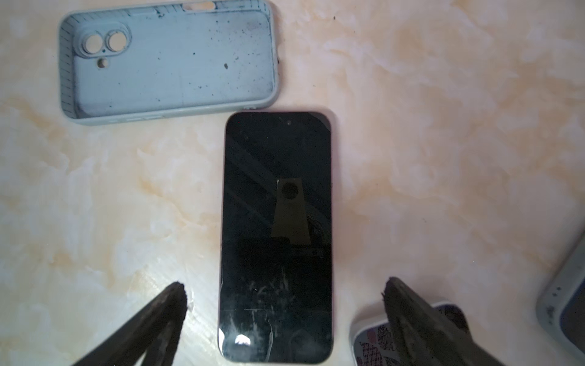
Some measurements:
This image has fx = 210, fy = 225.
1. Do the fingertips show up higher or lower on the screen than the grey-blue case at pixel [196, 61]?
Lower.
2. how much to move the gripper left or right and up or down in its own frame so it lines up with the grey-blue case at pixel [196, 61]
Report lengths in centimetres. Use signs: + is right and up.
[-6.1, 8.8]
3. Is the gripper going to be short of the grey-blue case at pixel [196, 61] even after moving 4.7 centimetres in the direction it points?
Yes.
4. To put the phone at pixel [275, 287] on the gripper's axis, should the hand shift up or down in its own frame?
down
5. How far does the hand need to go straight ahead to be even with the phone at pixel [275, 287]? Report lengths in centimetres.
2.2
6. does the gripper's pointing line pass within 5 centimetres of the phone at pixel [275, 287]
Yes.
